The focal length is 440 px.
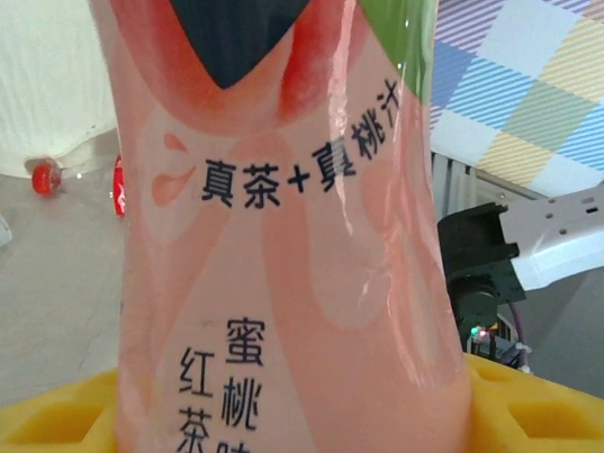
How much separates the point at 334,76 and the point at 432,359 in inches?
1.67

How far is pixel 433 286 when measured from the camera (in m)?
0.070

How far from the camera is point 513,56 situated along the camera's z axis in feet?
1.880

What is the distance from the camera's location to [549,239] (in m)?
0.340

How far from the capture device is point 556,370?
0.488 m

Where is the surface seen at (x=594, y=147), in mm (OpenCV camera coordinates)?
(420, -113, 626)

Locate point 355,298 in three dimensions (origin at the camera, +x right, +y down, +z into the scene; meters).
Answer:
(0.007, 0.010, 0.059)

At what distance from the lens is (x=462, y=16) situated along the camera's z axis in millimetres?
557

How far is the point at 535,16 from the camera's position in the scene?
0.533 meters

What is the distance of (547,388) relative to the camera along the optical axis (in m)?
0.074

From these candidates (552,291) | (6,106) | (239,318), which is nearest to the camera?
(239,318)

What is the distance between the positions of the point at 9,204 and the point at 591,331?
672mm

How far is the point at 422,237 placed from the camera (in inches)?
2.73

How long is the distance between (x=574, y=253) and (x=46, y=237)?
0.473 m

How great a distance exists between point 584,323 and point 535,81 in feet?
1.044

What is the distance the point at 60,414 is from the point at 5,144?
43.2 cm

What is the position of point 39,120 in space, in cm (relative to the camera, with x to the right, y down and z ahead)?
(-23.8, -9.6, 39.4)

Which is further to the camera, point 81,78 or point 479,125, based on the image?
point 479,125

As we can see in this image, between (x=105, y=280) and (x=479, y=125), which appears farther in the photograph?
(x=479, y=125)

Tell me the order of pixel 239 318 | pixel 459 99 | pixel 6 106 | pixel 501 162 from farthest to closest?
pixel 501 162 > pixel 459 99 > pixel 6 106 > pixel 239 318

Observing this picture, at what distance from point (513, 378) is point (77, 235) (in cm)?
45.2

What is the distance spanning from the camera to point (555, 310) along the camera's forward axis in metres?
0.542
